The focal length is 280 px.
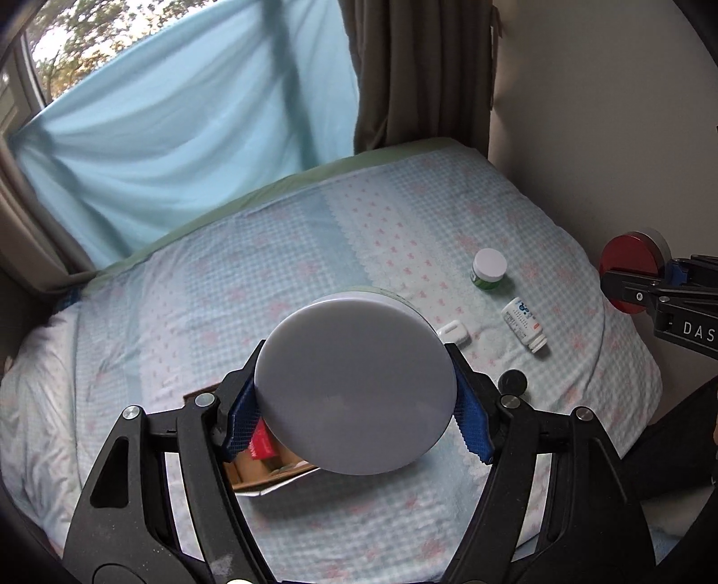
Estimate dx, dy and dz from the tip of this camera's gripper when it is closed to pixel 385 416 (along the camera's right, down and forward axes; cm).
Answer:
(0.8, 1.1, -5.0)

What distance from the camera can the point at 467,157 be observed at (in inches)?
30.23

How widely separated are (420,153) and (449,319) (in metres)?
0.534

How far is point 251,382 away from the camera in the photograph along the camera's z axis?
0.085m

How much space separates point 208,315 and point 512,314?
630 mm

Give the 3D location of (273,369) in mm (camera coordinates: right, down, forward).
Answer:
(-28, 30, 83)

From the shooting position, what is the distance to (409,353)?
7.9 cm

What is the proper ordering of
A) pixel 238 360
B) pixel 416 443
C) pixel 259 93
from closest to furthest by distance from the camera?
pixel 416 443
pixel 238 360
pixel 259 93

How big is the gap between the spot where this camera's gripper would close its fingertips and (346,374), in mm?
50

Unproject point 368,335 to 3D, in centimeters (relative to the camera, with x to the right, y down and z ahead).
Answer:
(0.3, 1.8, 8.1)

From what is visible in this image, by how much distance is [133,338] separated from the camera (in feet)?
1.751

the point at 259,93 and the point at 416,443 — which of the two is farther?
the point at 259,93

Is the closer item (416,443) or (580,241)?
(416,443)

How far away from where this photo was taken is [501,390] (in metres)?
0.380

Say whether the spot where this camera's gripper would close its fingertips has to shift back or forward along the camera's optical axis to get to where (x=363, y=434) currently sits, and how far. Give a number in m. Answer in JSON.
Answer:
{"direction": "back", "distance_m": 0.049}

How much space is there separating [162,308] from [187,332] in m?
0.130

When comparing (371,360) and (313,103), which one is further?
(313,103)

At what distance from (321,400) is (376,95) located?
0.830m

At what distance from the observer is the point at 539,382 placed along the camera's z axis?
402 millimetres

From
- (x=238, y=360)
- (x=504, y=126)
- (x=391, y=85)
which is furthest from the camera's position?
(x=504, y=126)

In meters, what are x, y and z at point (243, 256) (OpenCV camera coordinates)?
(-0.283, -0.045, 0.632)

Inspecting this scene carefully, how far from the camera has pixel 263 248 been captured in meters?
0.639

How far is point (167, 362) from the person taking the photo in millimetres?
495

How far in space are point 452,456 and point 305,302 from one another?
1.322ft

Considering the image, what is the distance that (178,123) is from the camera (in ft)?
2.166

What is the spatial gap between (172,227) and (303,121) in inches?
26.45

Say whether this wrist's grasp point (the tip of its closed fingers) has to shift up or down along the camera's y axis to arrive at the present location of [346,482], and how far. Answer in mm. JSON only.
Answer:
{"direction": "down", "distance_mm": 302}
